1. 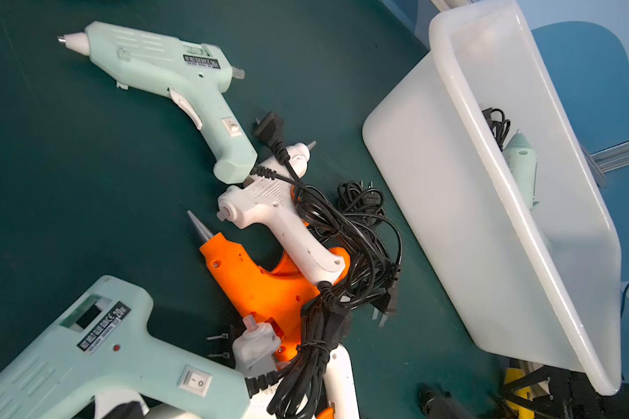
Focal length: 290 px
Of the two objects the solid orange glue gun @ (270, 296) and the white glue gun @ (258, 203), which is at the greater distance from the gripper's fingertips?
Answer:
white glue gun
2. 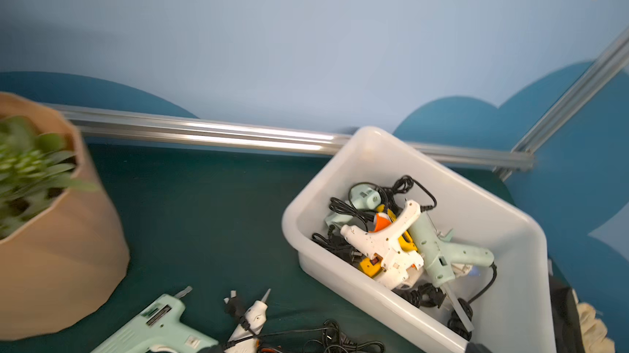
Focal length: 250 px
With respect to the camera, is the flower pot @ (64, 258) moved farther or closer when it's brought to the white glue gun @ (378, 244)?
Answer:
farther
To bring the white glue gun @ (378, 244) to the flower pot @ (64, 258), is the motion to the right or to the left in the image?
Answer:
left
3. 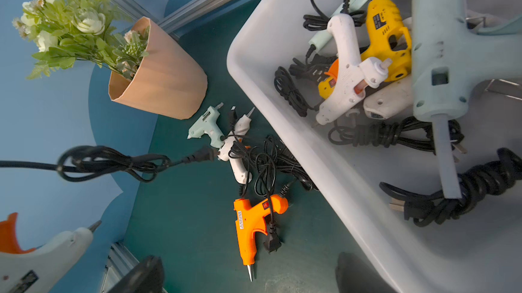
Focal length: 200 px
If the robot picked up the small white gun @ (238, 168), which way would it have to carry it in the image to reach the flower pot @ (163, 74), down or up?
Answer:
up
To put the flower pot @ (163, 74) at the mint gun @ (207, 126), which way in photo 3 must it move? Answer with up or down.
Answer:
down
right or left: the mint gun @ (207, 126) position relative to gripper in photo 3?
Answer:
left
